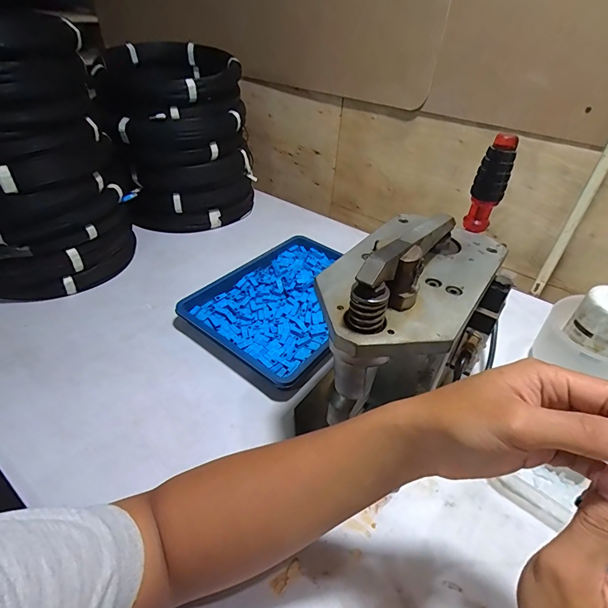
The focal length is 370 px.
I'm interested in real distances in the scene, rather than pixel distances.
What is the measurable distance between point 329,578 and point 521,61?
826mm

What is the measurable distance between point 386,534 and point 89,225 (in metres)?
0.595

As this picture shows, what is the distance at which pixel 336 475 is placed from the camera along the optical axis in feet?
0.874

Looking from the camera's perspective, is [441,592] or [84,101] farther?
[84,101]

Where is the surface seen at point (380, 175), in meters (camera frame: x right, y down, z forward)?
(0.186, -0.311, 0.902)

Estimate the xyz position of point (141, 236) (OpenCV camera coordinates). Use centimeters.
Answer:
(-32.9, -13.6, 75.5)

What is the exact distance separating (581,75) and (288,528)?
781 millimetres

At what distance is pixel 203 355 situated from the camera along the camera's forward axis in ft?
1.832

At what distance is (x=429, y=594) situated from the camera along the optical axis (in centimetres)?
34.7

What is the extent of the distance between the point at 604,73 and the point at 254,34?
66.1 centimetres

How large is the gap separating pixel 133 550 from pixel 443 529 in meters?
0.303

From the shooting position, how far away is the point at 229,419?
47.6 centimetres

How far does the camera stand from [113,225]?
637mm

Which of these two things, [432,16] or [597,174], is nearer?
[597,174]

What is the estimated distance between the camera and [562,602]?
18.8 cm

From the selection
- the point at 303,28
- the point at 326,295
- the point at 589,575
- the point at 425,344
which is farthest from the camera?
the point at 303,28

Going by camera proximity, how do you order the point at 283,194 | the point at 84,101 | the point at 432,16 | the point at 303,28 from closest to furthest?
1. the point at 84,101
2. the point at 432,16
3. the point at 303,28
4. the point at 283,194

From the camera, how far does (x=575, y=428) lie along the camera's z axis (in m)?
0.192

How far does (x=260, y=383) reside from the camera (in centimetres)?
52.0

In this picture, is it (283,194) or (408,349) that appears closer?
(408,349)

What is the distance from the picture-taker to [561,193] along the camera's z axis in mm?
701

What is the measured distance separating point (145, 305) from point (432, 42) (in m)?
0.708

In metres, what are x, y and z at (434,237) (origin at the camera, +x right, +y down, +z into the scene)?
(0.122, -0.063, 0.350)
